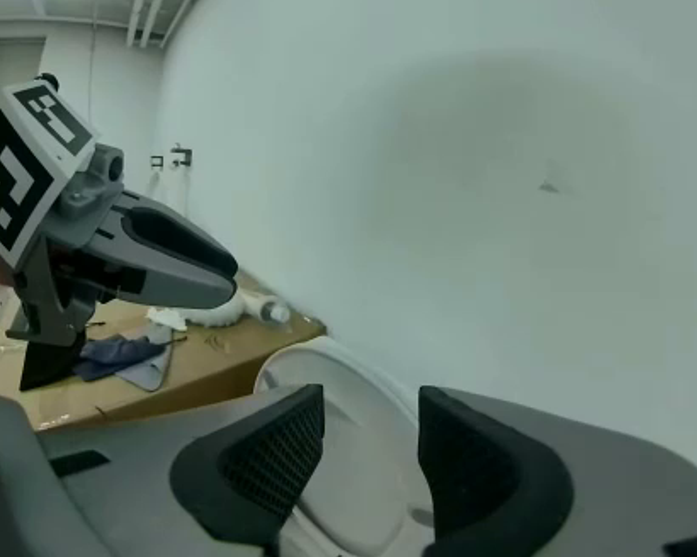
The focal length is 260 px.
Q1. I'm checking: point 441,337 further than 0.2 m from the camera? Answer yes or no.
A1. Yes.

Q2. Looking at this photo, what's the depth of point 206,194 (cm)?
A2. Point 206,194 sits about 115.9 cm away.

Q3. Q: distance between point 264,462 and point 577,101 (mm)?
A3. About 470 mm.

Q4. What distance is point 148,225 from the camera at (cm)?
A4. Roughly 17.3 cm from the viewpoint.

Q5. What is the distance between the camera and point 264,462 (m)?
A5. Looks like 0.073 m.

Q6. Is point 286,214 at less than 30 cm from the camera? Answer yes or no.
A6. No.

